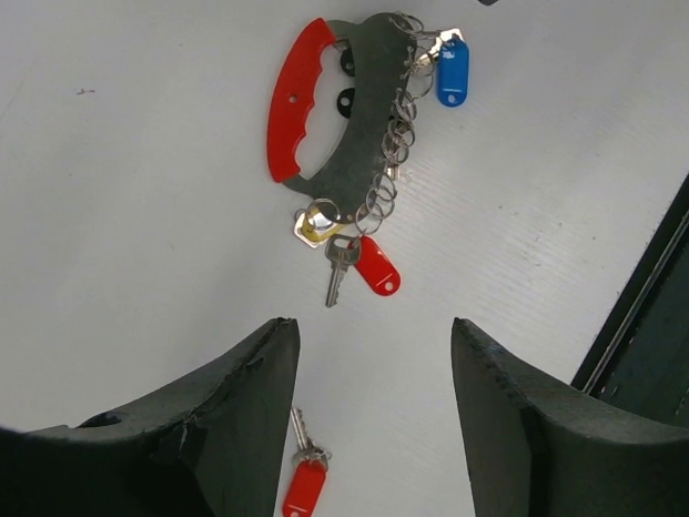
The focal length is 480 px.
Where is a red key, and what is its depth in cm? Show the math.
Location: (376, 269)
Edge pixels: (361, 249), (394, 293)
Span in the image = √((394 − 361)² + (293 − 249)²) = 55 px
True span ≈ 4.0 cm
Distance from the camera = focal length × true span / span in the image = 480 × 4.0 / 55 = 34.9 cm
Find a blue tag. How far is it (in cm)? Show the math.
Location: (455, 50)
Edge pixels: (451, 107), (454, 38)
Span in the image = √((454 − 451)² + (107 − 38)²) = 69 px
True span ≈ 5.0 cm
Distance from the camera = focal length × true span / span in the image = 480 × 5.0 / 69 = 34.8 cm
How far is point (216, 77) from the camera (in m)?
0.338
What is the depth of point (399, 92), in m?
0.343
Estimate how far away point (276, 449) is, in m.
0.124
